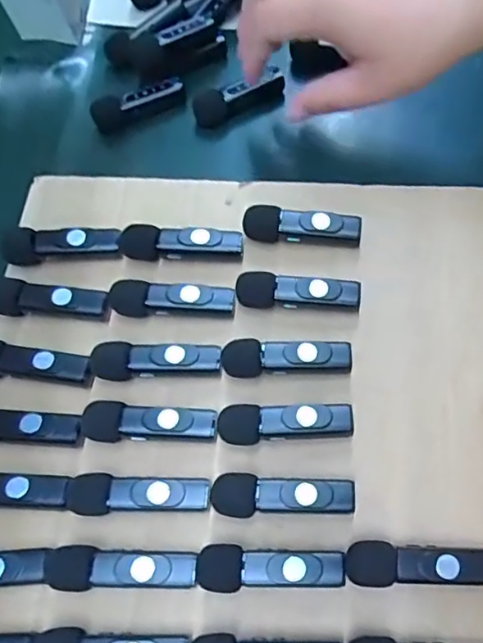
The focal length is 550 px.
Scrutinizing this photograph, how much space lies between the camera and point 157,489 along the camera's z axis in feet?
0.82

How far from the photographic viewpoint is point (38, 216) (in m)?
0.33

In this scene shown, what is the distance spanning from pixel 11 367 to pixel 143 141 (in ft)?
0.65

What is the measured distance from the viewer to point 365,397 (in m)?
0.27

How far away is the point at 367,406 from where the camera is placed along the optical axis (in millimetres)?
270

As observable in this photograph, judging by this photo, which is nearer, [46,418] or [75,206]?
[46,418]

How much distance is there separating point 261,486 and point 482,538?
0.345 ft

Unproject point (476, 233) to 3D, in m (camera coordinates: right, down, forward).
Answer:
(0.134, -0.049, 0.304)

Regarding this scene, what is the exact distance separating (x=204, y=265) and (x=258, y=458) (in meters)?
0.11

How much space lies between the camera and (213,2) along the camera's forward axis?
0.41 metres

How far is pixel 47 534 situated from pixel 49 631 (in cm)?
4.3

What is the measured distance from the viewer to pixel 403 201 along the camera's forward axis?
317 millimetres

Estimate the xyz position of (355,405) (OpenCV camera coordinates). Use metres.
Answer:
(0.058, 0.043, 0.271)

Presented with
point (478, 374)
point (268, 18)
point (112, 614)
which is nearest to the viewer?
point (112, 614)

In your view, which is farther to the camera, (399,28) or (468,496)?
(399,28)

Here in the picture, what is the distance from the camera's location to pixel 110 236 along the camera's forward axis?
0.32m

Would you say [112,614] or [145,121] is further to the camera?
[145,121]

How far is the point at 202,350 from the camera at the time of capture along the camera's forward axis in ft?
0.92

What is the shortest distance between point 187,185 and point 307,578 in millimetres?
230

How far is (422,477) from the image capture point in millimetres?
253

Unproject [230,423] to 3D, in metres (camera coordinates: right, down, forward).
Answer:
(-0.005, 0.050, 0.263)

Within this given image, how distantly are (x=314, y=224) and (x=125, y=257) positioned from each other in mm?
106

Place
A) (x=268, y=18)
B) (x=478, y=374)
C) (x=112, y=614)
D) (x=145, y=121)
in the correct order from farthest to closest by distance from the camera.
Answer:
(x=145, y=121) > (x=268, y=18) > (x=478, y=374) > (x=112, y=614)
